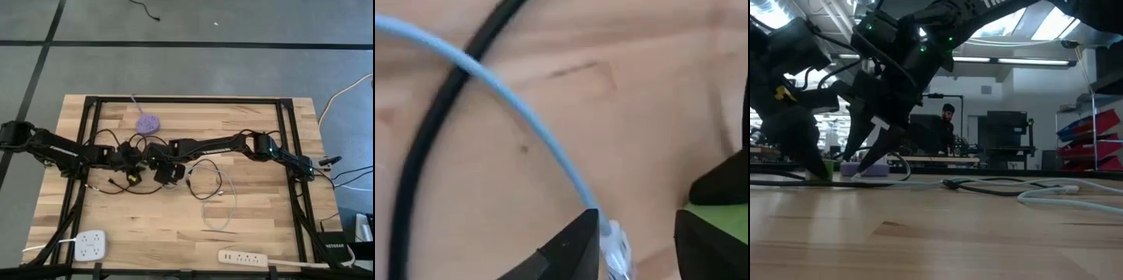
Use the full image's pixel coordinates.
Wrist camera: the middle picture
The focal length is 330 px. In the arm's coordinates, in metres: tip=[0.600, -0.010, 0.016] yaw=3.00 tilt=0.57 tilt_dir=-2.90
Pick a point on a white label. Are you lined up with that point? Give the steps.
White label: at (617, 275)
Going straight down, the gripper lands at: (608, 209)
Gap right in the picture ≈ 0.005 m
Gap up in the picture ≈ -0.029 m
Picture right, in the arm's axes = (cos(yaw), sin(yaw)) = (cos(3.00), sin(3.00)) = (-0.990, 0.141)
Picture up, in the arm's axes = (-sin(yaw), cos(yaw)) = (-0.141, -0.990)
Move = gap right × picture right + gap up × picture up = 0.005 × (-0.990, 0.141) + (-0.029) × (-0.141, -0.990) = (-0.001, 0.029) m
Goal = tip + move = (0.600, -0.010) + (-0.001, 0.029) = (0.599, 0.019) m
Length of the move = √((-0.001)² + 0.029²) = 0.029 m
Lined up (within 0.02 m)? 0.029 ≥ 0.02, so no
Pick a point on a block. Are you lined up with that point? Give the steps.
Block: at (744, 222)
Going straight down, the gripper lands at: (608, 209)
Gap right in the picture ≈ 0.051 m
Gap up in the picture ≈ -0.007 m
Picture right, in the arm's axes = (cos(yaw), sin(yaw)) = (cos(3.00), sin(3.00)) = (-0.990, 0.141)
Picture up, in the arm's axes = (-sin(yaw), cos(yaw)) = (-0.141, -0.990)
Move = gap right × picture right + gap up × picture up = 0.051 × (-0.990, 0.141) + (-0.007) × (-0.141, -0.990) = (-0.050, 0.014) m
Goal = tip + move = (0.600, -0.010) + (-0.050, 0.014) = (0.550, 0.004) m
Length of the move = √((-0.050)² + 0.014²) = 0.052 m
Lined up (within 0.02 m)? 0.052 ≥ 0.02, so no
